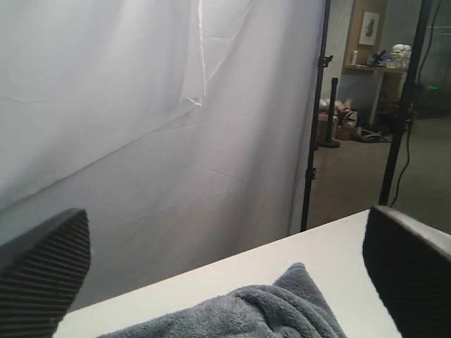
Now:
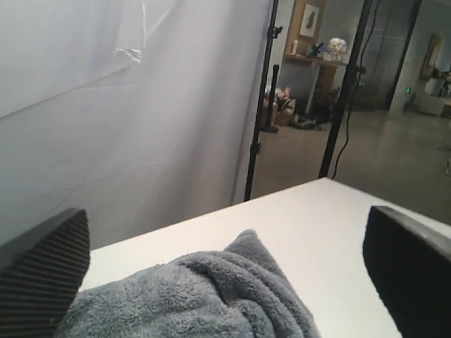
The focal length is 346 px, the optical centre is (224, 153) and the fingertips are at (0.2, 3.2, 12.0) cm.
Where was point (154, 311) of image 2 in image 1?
[216, 333]
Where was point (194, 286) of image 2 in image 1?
[246, 314]
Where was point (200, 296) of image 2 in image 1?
[251, 322]
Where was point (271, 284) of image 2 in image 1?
[310, 314]
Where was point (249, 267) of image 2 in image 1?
[292, 299]
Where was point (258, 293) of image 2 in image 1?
[297, 322]
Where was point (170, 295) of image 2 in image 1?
[228, 320]
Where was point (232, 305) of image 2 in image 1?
[276, 331]
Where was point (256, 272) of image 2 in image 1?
[298, 304]
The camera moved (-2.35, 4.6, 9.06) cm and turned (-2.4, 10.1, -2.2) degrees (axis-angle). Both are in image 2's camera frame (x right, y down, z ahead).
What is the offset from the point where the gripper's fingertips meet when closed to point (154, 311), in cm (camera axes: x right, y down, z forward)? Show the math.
In image 1: (216, 333)
Lens distortion: small
Corrected for the turn = (216, 333) rotated by (2.4, -10.1, 2.2) degrees = (148, 317)
Shift in x = 148 - 154 = -6 px, too small to triangulate
Depth by eye ≈ 24.2 cm
Right of the camera = (x - centre x) * depth / focal length = (154 - 224) * 24.2 / 346 = -4.9 cm
Down from the camera = (y - centre y) * depth / focal length = (311 - 153) * 24.2 / 346 = 11.1 cm
Offset = (right, down, depth) - fingertips = (-4.9, 11.1, 24.2) - (0.2, 3.2, 12.0) = (-5.1, 7.9, 12.2) cm
Between the fingers? no
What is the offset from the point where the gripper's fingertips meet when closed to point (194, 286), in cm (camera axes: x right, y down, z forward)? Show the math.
In image 1: (246, 314)
Lens distortion: small
Corrected for the turn = (246, 314) rotated by (2.4, -10.1, 2.2) degrees = (179, 297)
Shift in x = 179 - 194 = -15 px
Pixels from centre = 179 - 224 = -45 px
Depth = (focal length * move right - pixels from centre * move ahead) / shift = (346 * (-2.35) - (-45) * 9.06) / (-15) = (-813.1 - (-407.7)) / (-15) = -405.4 / (-15) = 27.0 cm
Right of the camera = (x - centre x) * depth / focal length = (194 - 224) * 27.0 / 346 = -2.3 cm
Down from the camera = (y - centre y) * depth / focal length = (286 - 153) * 27.0 / 346 = 10.4 cm
Offset = (right, down, depth) - fingertips = (-2.3, 10.4, 27.0) - (0.2, 3.2, 12.0) = (-2.5, 7.2, 15.0) cm
Between the fingers? no
